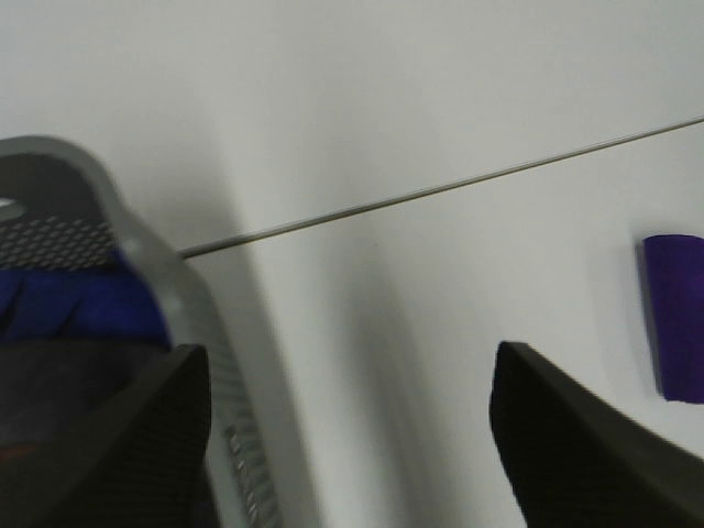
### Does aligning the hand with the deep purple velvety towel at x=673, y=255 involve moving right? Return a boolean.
True

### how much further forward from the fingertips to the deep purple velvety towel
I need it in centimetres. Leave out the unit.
26.6

